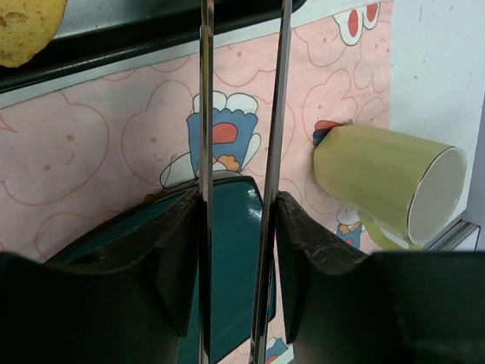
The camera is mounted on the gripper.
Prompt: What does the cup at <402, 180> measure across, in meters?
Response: 0.125 m.

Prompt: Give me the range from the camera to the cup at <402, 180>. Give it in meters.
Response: 0.247 m.

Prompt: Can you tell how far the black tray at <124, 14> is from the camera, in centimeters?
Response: 19.6 cm.

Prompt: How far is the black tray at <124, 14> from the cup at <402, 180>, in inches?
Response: 8.5 in.

